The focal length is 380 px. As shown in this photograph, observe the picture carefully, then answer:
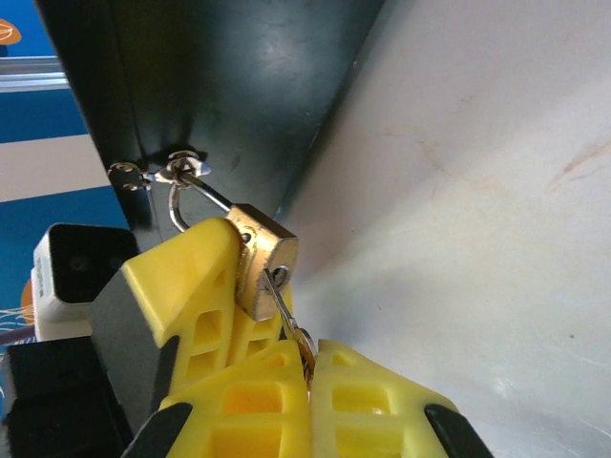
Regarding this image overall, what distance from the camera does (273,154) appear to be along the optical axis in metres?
0.168

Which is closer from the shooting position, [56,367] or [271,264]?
[271,264]

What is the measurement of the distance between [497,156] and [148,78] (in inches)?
3.81

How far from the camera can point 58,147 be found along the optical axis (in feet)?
2.250

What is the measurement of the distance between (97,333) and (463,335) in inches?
4.99

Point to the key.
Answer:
(286, 310)

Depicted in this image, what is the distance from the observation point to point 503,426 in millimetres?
110

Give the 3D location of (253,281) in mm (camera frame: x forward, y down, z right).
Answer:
(117, 17, -15)

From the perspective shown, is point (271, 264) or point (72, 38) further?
point (271, 264)

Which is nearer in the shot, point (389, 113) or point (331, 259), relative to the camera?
point (389, 113)

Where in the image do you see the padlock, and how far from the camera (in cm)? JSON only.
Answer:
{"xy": [264, 256], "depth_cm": 11.4}

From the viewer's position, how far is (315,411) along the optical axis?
0.202 ft

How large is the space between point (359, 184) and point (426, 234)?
4.3cm

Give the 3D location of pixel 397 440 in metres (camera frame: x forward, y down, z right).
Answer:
(0.059, 0.034, 0.015)

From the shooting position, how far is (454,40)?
3.89 inches

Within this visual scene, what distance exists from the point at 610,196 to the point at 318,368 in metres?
0.067

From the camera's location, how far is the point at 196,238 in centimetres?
12.2

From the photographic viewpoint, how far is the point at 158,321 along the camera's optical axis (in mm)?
108

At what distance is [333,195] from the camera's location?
184 millimetres
